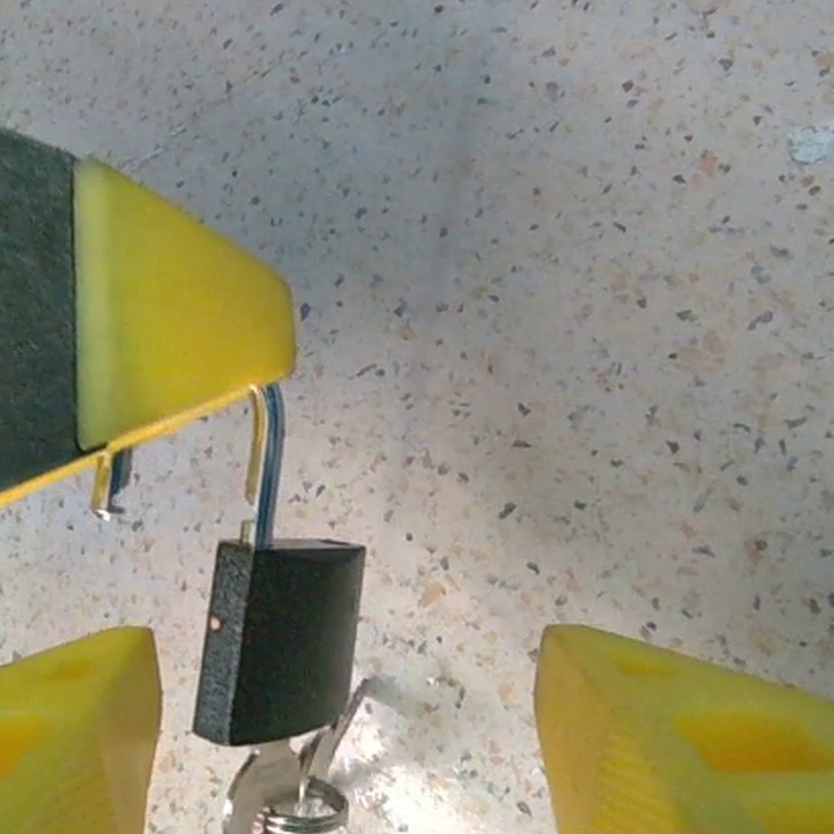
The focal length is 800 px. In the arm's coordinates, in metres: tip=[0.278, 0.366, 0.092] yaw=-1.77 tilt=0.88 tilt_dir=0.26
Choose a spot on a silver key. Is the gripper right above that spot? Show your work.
Silver key: at (288, 788)
Where the gripper would land: (534, 646)
Error right in the image ≈ -0.032 m
Error up in the image ≈ -0.021 m
Image right, in the arm's axes = (cos(yaw), sin(yaw)) = (cos(-1.77), sin(-1.77)) = (-0.198, -0.980)
Image up, in the arm's axes = (-sin(yaw), cos(yaw)) = (0.980, -0.198)
Move = error right * image right + error up * image up = -0.032 * (-0.198, -0.980) + (-0.021) * (0.980, -0.198) = (-0.014, 0.036) m
Target = tip + move = (0.278, 0.366) + (-0.014, 0.036) = (0.264, 0.402) m
Length of the move = sqrt((-0.014)^2 + 0.036^2) = 0.039 m
Lined up (within 0.02 m)? 0.039 >= 0.02, so no
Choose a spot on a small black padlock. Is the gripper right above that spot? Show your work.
Small black padlock: at (278, 645)
Where the gripper would land: (534, 646)
Error right in the image ≈ -0.018 m
Error up in the image ≈ 0.003 m
Image right, in the arm's axes = (cos(yaw), sin(yaw)) = (cos(-1.77), sin(-1.77)) = (-0.198, -0.980)
Image up, in the arm's axes = (-sin(yaw), cos(yaw)) = (0.980, -0.198)
Move = error right * image right + error up * image up = -0.018 * (-0.198, -0.980) + 0.003 * (0.980, -0.198) = (0.007, 0.017) m
Target = tip + move = (0.278, 0.366) + (0.007, 0.017) = (0.285, 0.383) m
Length of the move = sqrt(0.007^2 + 0.017^2) = 0.018 m
Lined up (within 0.02 m)? 0.018 < 0.02, so yes
